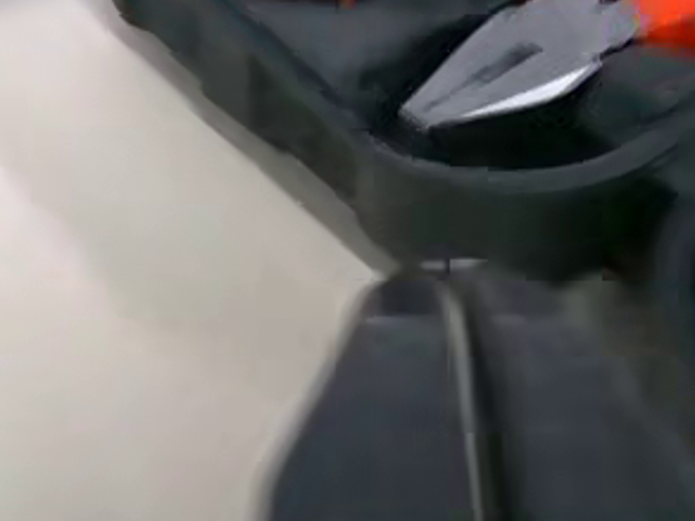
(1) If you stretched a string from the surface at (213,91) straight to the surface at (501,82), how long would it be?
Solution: 0.057 m.
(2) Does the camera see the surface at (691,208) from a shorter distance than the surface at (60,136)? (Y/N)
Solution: Y.
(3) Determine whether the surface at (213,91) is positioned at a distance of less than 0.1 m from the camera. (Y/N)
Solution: N.
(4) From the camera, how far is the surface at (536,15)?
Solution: 0.174 m.
